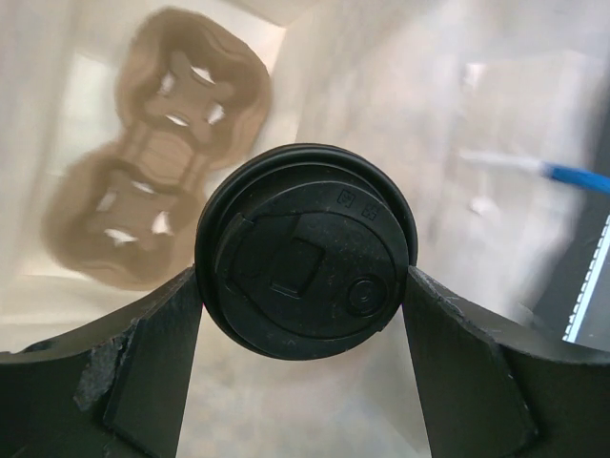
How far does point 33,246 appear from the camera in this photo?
269 mm

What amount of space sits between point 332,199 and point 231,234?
35 millimetres

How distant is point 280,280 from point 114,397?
0.061 meters

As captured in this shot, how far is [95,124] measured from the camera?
0.283m

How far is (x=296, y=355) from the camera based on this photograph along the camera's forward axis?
136 millimetres

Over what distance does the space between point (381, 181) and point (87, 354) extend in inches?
4.01

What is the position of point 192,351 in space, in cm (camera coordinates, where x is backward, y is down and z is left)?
(-13.0, 4.4, 4.0)

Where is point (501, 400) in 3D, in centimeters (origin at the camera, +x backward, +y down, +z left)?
(-7.3, 3.5, -3.9)

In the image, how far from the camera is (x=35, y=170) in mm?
249

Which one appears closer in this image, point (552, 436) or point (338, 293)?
point (552, 436)

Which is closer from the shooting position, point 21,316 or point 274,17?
point 21,316

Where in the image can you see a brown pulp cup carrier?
(157, 176)

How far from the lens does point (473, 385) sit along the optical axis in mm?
85

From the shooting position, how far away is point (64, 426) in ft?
0.210

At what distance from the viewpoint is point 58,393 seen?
61 mm

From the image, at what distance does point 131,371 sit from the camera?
86 mm

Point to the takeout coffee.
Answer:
[307, 250]

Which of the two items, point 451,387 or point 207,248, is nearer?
point 451,387
